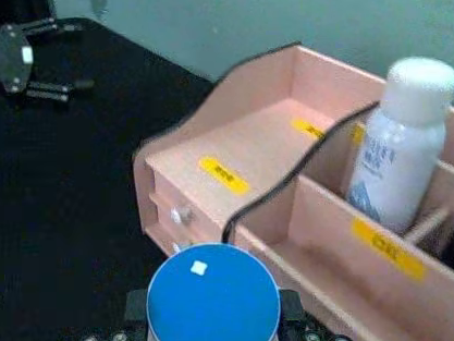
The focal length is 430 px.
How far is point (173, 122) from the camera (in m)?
0.554
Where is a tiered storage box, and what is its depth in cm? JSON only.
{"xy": [250, 142], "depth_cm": 37.0}
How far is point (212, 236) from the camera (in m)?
0.317
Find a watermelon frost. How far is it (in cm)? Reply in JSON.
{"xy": [212, 313], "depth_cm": 14.6}
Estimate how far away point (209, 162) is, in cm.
34.6
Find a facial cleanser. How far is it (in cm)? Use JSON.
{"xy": [403, 142], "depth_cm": 23.9}
